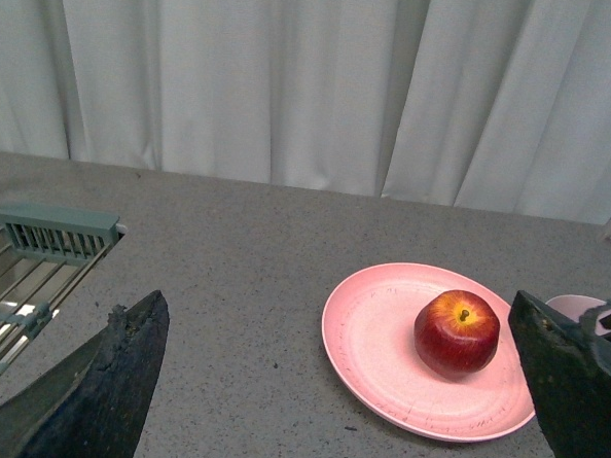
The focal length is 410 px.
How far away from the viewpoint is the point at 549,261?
1.995 feet

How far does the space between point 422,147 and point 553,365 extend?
61.7 centimetres

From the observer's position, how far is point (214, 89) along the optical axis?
664 mm

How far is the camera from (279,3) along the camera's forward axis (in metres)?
0.590

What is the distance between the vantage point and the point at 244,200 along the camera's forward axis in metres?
0.694

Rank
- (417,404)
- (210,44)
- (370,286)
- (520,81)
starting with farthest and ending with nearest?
(210,44), (520,81), (370,286), (417,404)

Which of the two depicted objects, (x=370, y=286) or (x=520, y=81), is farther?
(x=520, y=81)

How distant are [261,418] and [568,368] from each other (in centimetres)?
33.8

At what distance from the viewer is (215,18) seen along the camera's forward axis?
600mm

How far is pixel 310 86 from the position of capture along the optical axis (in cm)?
64.7

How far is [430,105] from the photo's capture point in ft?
2.045

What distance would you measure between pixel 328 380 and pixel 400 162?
0.400 m

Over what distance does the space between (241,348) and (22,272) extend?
424mm

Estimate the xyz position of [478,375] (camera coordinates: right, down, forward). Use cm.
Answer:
(17.7, 14.9, 42.1)

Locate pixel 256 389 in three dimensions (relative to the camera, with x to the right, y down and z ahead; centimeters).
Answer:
(-4.7, 15.5, 39.4)

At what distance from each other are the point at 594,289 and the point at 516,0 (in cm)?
40.4

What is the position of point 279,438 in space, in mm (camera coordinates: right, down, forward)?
(-23, 183, 356)

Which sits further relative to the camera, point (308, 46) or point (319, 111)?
point (319, 111)

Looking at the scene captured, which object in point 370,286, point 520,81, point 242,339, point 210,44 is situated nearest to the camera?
point 242,339

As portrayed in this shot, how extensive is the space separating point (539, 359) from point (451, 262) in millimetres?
524

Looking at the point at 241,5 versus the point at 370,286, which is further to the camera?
the point at 241,5

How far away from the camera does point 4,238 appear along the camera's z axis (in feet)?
2.149

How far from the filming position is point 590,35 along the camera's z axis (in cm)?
56.2
